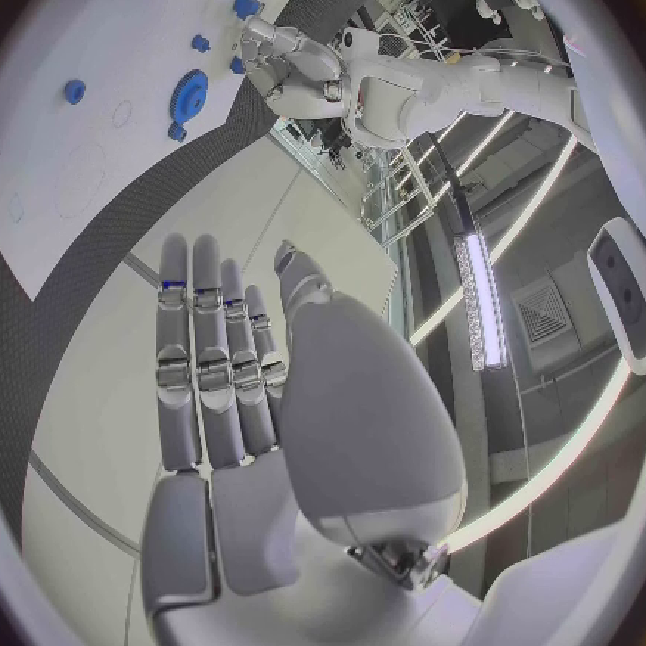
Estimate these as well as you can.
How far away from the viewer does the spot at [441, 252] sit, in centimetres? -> Around 252.7 cm.
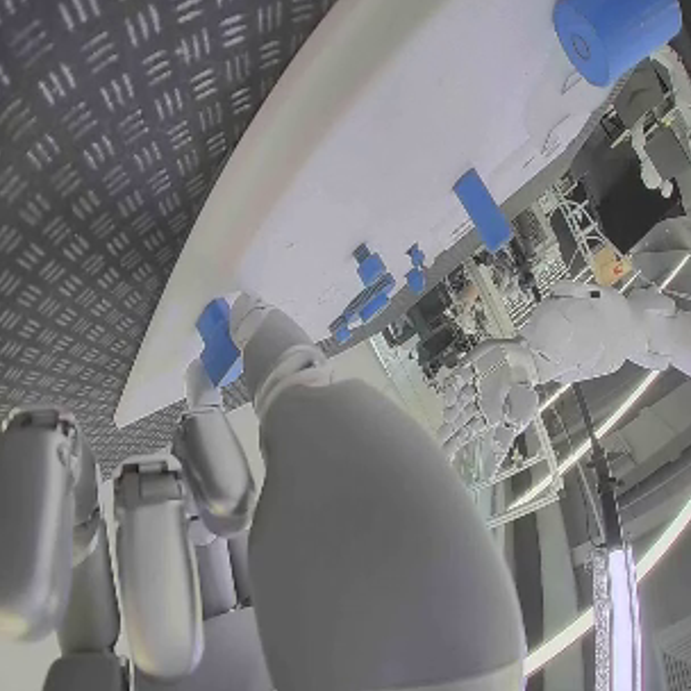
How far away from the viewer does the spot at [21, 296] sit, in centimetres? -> Around 5.5 cm.
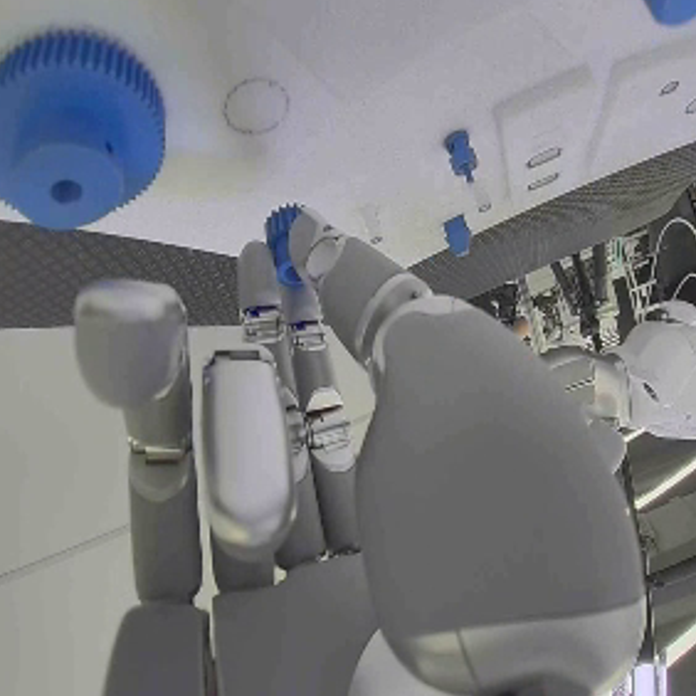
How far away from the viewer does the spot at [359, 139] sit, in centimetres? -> Around 14.1 cm.
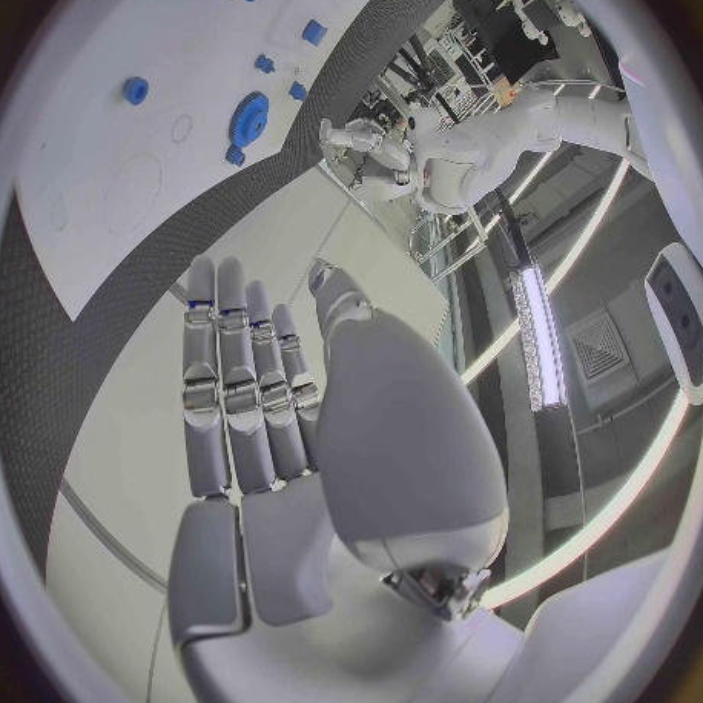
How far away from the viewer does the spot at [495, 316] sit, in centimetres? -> Around 228.1 cm.
